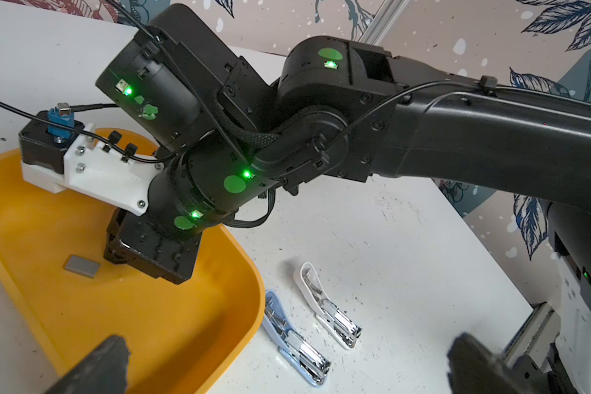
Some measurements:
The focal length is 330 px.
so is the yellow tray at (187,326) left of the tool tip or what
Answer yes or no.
Yes
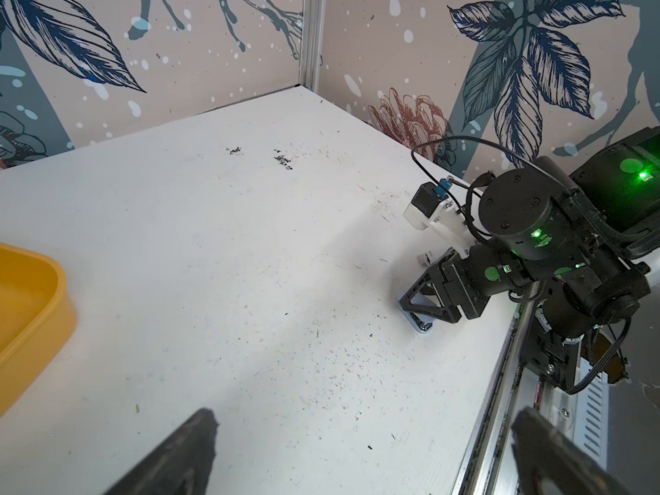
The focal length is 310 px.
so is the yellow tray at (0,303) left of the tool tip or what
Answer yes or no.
Yes
